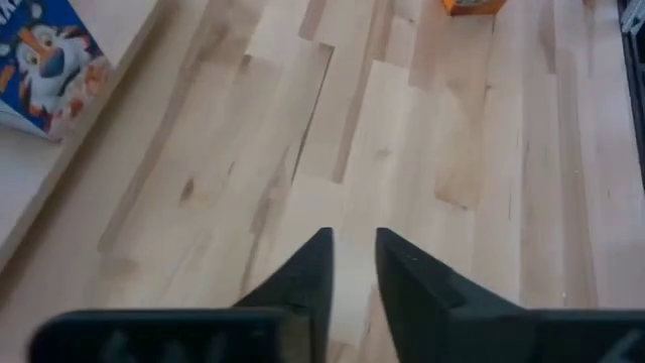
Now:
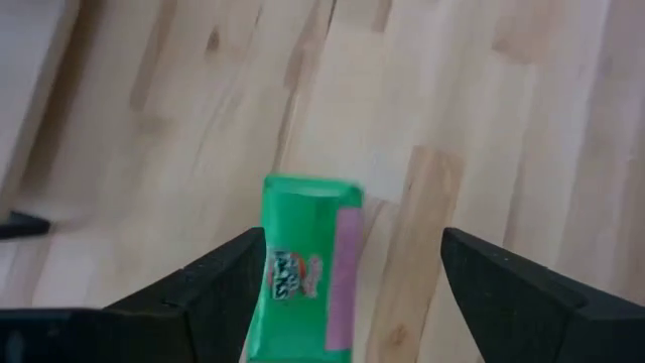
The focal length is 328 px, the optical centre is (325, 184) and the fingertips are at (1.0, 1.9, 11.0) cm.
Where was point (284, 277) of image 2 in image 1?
out of view
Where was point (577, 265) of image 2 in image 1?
out of view
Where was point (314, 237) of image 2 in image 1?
out of view
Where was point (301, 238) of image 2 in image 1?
out of view
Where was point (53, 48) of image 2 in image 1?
[38, 197]
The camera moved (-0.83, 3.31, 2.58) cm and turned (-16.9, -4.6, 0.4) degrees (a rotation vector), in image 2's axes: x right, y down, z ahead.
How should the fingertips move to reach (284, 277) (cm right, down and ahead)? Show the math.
Match in image 1: out of view, so can't triangulate
Depth ≈ 12.5 cm
Right of the camera = (x − centre x) × depth ÷ focal length = (284 − 325) × 12.5 ÷ 328 = -1.6 cm
Down from the camera = (y − centre y) × depth ÷ focal length = (277 − 184) × 12.5 ÷ 328 = 3.5 cm
Offset = (right, down, depth) − fingertips = (-1.6, 3.5, 12.5) − (1.0, 1.9, 11.0) = (-2.6, 1.6, 1.5) cm
Between the fingers? no
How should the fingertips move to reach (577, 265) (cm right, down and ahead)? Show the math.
Match in image 1: out of view, so can't triangulate
Depth ≈ 25.8 cm
Right of the camera ≈ 20.2 cm
Down from the camera ≈ 6.5 cm
Offset = (right, down, depth) − fingertips = (20.2, 6.5, 25.8) − (1.0, 1.9, 11.0) = (19.2, 4.6, 14.8) cm
Between the fingers? no
